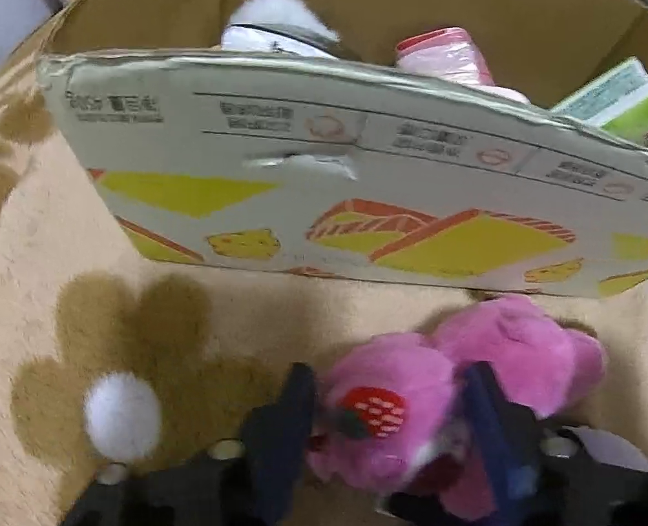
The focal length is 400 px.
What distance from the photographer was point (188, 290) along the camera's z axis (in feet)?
0.523

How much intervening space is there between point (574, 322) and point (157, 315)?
0.196 meters

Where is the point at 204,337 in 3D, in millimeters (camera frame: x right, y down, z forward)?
(-48, 29, 151)

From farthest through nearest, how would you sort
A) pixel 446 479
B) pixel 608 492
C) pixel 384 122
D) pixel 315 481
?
1. pixel 315 481
2. pixel 446 479
3. pixel 384 122
4. pixel 608 492

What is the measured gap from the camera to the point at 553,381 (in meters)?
0.111

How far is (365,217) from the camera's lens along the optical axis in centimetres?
11.9

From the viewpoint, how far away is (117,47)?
10.1 centimetres

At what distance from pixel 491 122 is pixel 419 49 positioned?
0.466 feet

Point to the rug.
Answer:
(41,495)

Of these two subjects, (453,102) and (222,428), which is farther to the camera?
(222,428)

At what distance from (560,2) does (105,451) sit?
301mm

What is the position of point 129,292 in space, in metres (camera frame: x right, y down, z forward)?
(-0.083, 0.012, 0.155)

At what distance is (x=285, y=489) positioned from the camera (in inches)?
3.04

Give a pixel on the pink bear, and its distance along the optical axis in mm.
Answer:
(397,418), 97 mm

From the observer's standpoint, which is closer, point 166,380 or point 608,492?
point 608,492

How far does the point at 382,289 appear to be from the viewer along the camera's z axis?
16.9cm

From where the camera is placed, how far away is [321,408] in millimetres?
108

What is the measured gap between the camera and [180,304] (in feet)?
0.513

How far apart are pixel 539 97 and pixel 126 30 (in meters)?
0.243
